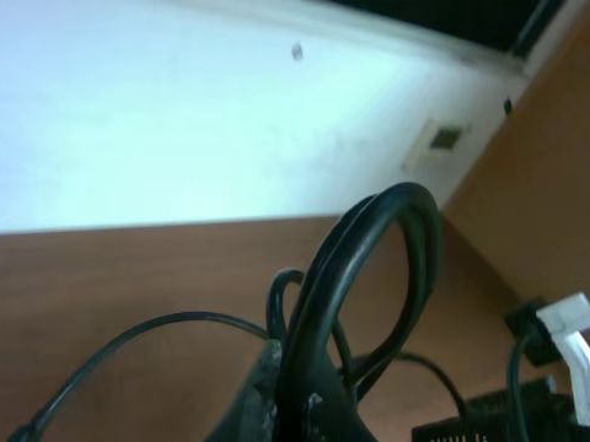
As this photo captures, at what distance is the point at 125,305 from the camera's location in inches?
22.28

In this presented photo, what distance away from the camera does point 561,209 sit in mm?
822

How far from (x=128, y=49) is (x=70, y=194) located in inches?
9.28

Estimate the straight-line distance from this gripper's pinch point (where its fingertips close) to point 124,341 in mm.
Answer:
501

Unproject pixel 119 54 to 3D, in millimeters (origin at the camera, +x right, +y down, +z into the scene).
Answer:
(-213, -203, 487)

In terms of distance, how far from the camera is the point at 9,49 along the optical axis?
1.438 feet

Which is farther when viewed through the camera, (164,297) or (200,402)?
(164,297)

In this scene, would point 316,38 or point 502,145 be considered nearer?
point 316,38

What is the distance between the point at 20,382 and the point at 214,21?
48.6 cm

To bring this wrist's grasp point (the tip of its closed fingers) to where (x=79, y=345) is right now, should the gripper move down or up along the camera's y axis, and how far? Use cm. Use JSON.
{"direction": "down", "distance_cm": 12.3}

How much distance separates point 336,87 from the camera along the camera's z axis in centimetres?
65.2

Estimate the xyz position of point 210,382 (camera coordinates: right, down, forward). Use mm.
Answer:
(-110, 211, 521)

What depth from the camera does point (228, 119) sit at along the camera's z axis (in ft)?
2.007

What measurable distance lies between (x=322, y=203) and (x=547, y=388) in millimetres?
589

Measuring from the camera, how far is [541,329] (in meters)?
0.260

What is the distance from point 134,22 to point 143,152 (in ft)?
0.605

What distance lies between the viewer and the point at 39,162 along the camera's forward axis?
53.9 cm

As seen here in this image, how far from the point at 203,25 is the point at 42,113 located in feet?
0.750

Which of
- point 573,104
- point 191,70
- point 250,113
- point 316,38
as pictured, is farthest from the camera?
point 573,104

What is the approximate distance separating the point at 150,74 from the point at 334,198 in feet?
1.484

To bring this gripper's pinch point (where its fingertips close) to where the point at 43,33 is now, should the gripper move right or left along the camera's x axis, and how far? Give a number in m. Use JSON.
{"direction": "left", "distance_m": 0.278}

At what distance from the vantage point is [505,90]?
2.748 ft

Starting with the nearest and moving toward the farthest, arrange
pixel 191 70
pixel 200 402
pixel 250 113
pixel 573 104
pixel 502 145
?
pixel 200 402 → pixel 191 70 → pixel 250 113 → pixel 573 104 → pixel 502 145

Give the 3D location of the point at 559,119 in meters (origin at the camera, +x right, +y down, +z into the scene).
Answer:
(0.556, -0.213, 0.820)

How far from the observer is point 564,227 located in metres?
0.816

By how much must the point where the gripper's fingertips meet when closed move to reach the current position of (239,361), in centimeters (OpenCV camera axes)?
(-7.9, 16.2, 46.1)

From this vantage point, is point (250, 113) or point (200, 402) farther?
point (250, 113)
